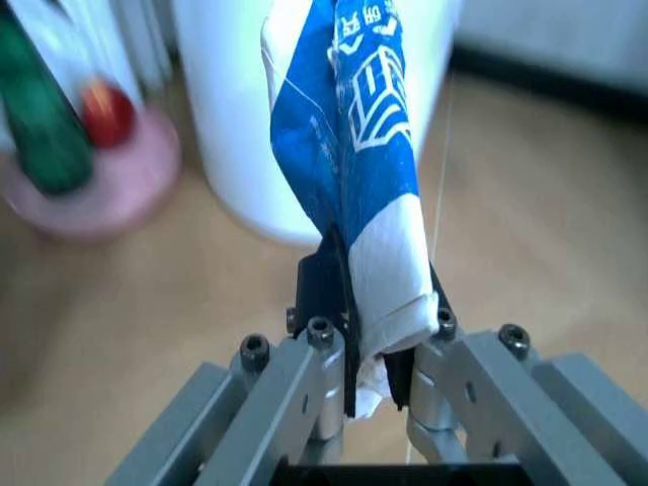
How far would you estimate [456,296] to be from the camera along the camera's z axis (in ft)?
1.41

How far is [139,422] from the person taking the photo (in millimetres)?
324

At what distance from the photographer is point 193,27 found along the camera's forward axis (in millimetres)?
342
